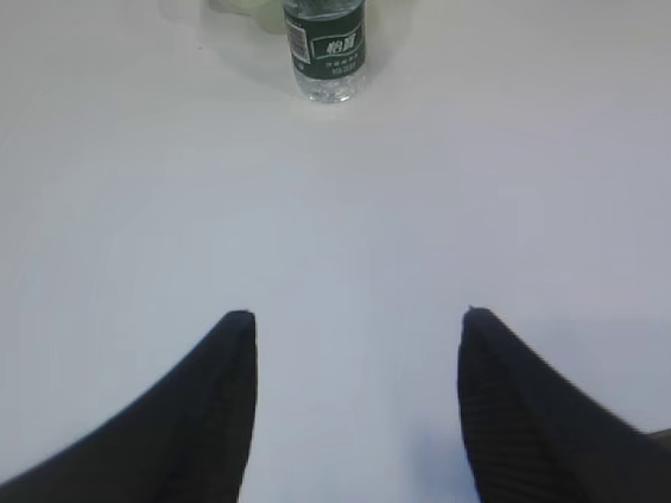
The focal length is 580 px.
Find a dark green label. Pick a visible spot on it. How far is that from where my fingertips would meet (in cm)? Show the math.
Where the fingertips would meet: at (356, 352), depth ≈ 12.0 cm
Dark green label: at (328, 50), depth ≈ 42.7 cm
Ahead = object depth − fingertip depth = 42.7 − 12.0 = 30.7 cm
Right of the fingertips ≈ -1.5 cm
Down from the fingertips ≈ -14.0 cm
Distance = √(ahead² + right² + down²) = √(30.7² + (-1.5)² + (-14.0)²) = 33.8 cm
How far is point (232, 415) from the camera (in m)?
0.099
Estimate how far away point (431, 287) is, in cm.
36.5
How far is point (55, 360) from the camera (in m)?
0.351
